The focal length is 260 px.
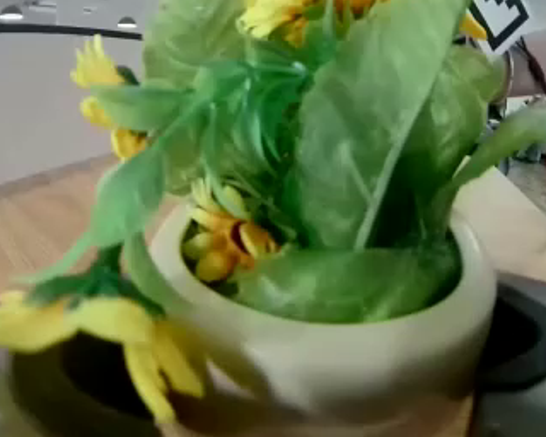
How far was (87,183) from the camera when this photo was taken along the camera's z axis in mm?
364

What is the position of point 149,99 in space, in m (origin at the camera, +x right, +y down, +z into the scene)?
(-0.048, -0.042, 0.087)

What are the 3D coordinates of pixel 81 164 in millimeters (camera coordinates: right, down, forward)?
(-358, -79, 426)

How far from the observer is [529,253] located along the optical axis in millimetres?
216

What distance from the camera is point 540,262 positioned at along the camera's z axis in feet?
0.674

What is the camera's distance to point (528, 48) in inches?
5.23

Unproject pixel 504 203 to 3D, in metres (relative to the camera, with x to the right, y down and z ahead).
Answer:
(0.355, -0.001, 0.312)

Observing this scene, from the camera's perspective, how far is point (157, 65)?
9.0 centimetres

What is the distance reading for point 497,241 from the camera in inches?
9.57

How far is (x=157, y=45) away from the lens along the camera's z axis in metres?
0.087

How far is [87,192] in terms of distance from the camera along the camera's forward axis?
340 mm

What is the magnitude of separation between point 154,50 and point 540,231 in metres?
0.438

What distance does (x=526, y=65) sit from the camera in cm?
13.9
